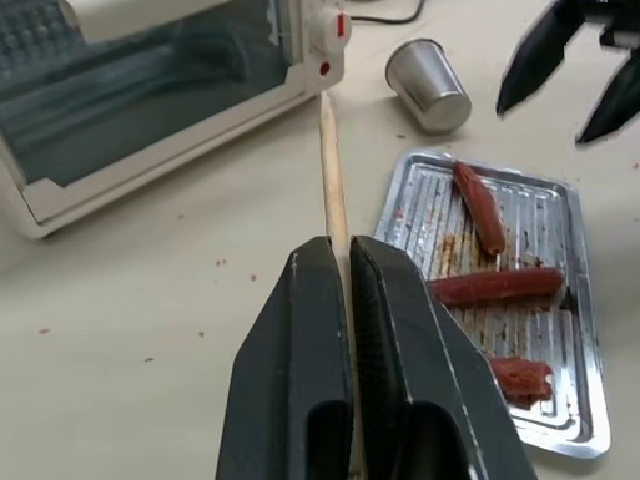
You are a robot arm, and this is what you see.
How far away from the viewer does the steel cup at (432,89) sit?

roughly 42.7 cm

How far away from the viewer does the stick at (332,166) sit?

roughly 13.7 cm

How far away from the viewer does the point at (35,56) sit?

roughly 26.7 cm

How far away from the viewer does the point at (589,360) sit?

roughly 27.9 cm

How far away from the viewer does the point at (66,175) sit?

roughly 31.7 cm

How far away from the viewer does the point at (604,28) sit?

roughly 25.7 cm

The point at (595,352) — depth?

roughly 28.4 cm

